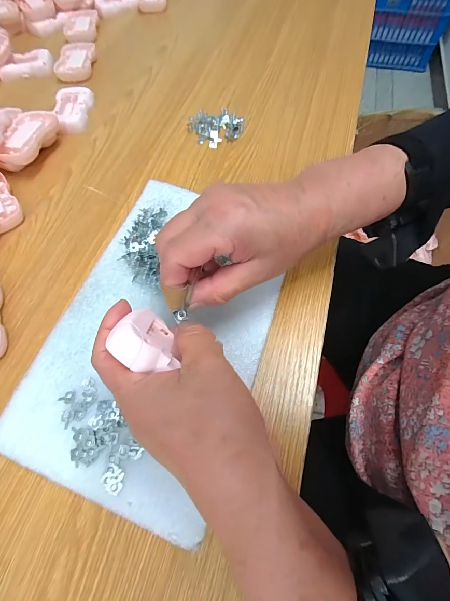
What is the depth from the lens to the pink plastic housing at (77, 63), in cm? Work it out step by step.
Opposite edges: (55, 61), (94, 61)
Real size across the view: about 6.5 cm
Apparent size = 94 - 55 = 39 px
Focal length: about 300 px
Distance from the camera = focal length * real size / apparent size = 300 * 6.5 / 39 = 50.0 cm
